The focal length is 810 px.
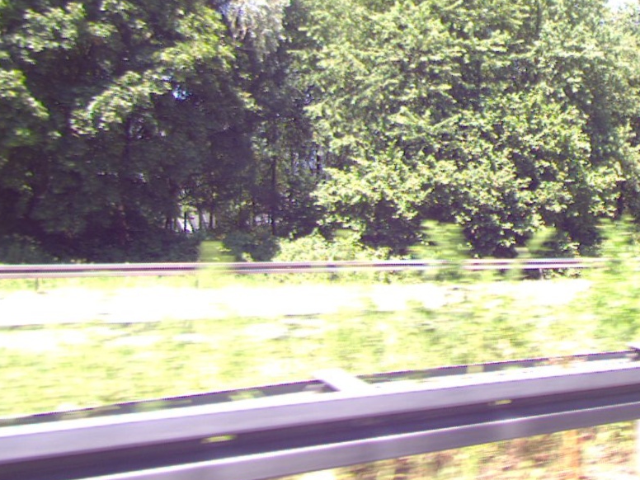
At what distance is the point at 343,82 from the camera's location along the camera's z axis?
116 ft

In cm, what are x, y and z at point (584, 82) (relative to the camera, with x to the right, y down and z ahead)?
(1287, -740, 3810)

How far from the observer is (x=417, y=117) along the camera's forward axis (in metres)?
32.2

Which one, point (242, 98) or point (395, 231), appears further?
point (395, 231)

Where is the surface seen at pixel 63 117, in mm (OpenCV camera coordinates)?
(-8129, -3802, 27081)

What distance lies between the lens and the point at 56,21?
25.7 metres

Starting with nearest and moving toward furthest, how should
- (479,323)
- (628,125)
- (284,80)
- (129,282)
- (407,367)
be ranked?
1. (407,367)
2. (479,323)
3. (129,282)
4. (284,80)
5. (628,125)

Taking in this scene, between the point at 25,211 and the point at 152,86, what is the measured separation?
7.43 meters

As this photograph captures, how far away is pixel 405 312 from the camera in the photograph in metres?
4.93

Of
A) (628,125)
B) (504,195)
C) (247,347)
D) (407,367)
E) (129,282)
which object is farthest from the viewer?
(628,125)

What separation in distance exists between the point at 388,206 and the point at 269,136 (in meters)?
7.28

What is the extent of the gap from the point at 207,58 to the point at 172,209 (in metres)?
5.72

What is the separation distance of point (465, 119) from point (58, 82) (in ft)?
51.0

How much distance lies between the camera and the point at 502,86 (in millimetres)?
36433

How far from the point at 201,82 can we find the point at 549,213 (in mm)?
14933

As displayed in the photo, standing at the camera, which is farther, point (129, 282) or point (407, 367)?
point (129, 282)

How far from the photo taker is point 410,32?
33.1m

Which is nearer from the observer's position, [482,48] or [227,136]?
[227,136]

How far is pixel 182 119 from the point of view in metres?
28.8

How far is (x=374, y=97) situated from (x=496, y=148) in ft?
19.9

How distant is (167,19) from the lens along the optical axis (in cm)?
2790

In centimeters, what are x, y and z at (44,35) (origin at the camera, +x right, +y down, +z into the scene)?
(-824, -597, 2543)

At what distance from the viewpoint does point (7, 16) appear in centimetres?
2561
